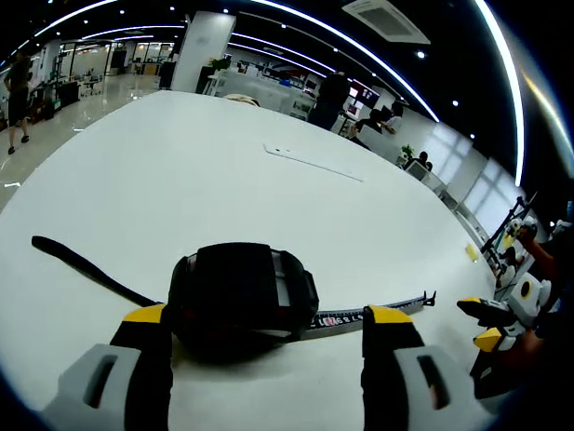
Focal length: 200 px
- please estimate depth for pixel (413, 170)
- ~3.01 m
- pixel (329, 75) further from lens than pixel (434, 133)
Write 1 for yes and 0 for no.
- 0
- What's the range from the camera to pixel (287, 55)?
- ~4.81 m
- Pixel (113, 249) and pixel (273, 105): which one is nearer to the camera?
- Pixel (113, 249)
- What depth would a depth sensor at the camera report for pixel (190, 246)?
- ~0.17 m
- Can you measure pixel (273, 105) to pixel (113, 249)?
- ~1.14 m
